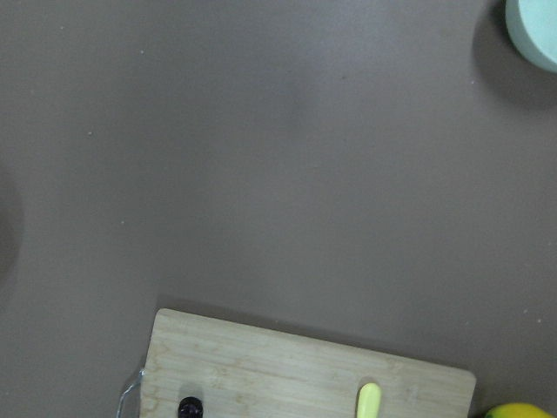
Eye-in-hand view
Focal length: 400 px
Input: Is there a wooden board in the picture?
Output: Yes, there is.
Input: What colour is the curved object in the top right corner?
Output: It is a pale mint green.
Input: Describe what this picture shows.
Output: A mostly bare grey surface is seen from above, with a light wooden board holding a couple of small items at the bottom and parts of other objects at the right-hand corners.
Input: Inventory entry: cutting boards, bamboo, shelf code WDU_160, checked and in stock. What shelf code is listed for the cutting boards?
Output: WDU_160
Input: How far back from the lens is pixel (464, 315)? Tell me briefly.
Output: The depth is 41.8 cm.
Input: What is the distance between pixel (177, 254) and the spot at (189, 406), measured point to point? Tell me briefly.
Output: The distance is about 14.4 cm.
Input: Quick one: depth of the spot at (189, 406)? Tell me briefly.
Output: The camera is 38.1 cm from the spot at (189, 406).
